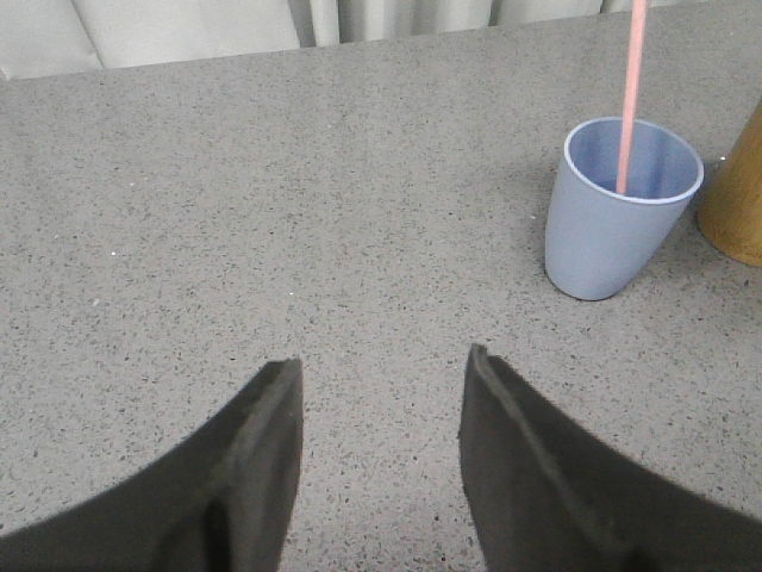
Question: Would a 6 inches gap between the fingers be too small for the blue cup @ (604, 232)?
[a] Yes
[b] No
Answer: [b]

Question: To reach the blue cup @ (604, 232), which way would the bamboo cylinder @ (731, 209) need to slide across the image, right or left?
[a] left
[b] right
Answer: [a]

Question: To place the pink chopstick @ (628, 100) at the horizontal centre of the image, should we move it left or right?
[a] right
[b] left
Answer: [b]

